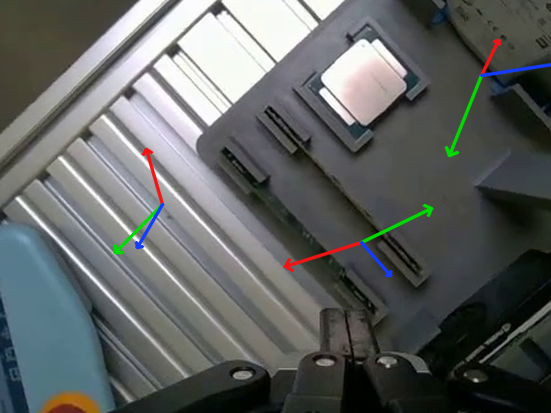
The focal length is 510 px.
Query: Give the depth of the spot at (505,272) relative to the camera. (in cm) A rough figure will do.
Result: 29 cm
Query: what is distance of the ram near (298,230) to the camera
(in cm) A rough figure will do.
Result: 32 cm
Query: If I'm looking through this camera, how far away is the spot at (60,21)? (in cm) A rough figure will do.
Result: 117 cm
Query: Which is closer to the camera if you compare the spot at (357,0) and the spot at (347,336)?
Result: the spot at (347,336)
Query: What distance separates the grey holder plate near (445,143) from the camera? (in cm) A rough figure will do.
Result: 31 cm
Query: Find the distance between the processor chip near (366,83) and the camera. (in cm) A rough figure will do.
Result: 30 cm
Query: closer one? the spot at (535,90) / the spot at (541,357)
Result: the spot at (535,90)
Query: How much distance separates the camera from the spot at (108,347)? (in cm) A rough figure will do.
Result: 35 cm
